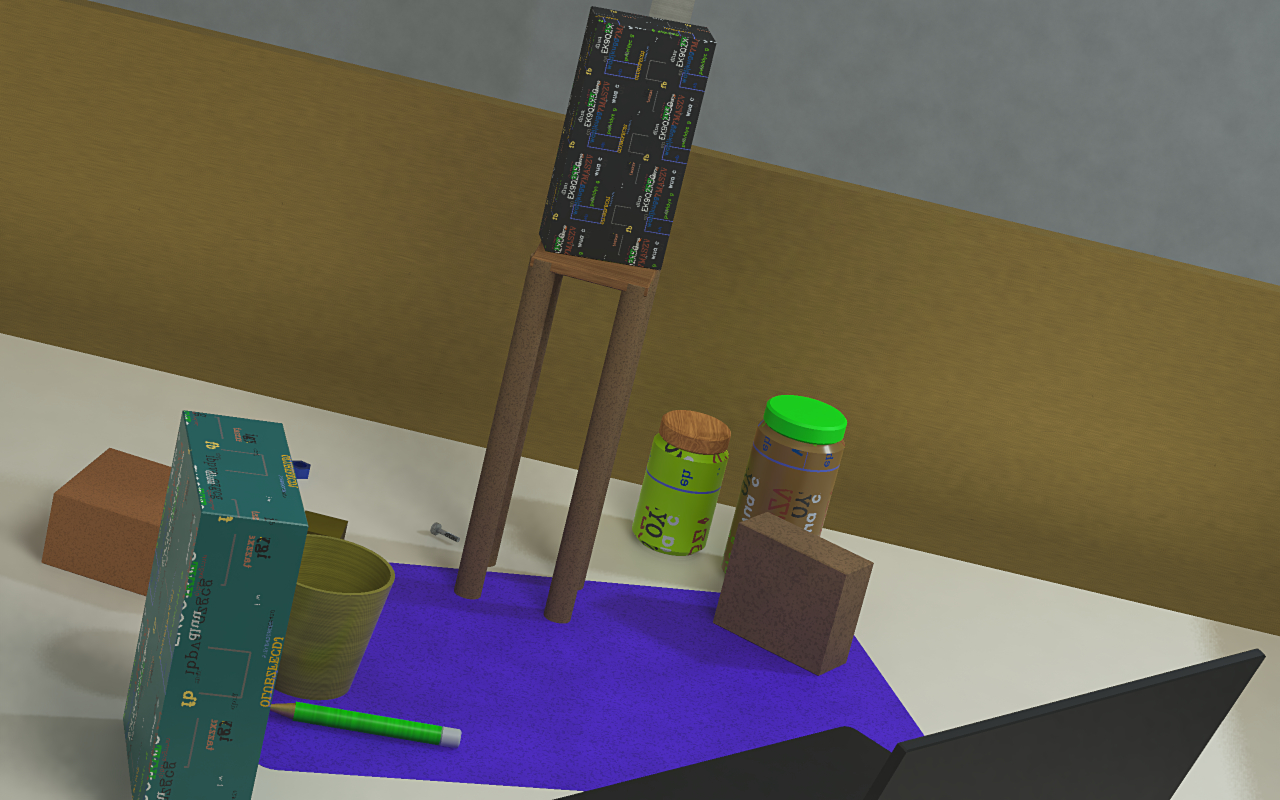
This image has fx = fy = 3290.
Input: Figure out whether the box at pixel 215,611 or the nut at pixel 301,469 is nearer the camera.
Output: That's the box.
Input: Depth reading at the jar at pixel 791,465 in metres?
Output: It's 2.50 metres away.
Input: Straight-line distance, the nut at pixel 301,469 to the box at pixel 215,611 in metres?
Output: Best guess: 0.61 metres.
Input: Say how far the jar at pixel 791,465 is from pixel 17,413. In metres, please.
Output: Just about 0.60 metres.
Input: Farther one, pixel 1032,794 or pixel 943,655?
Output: That's pixel 943,655.
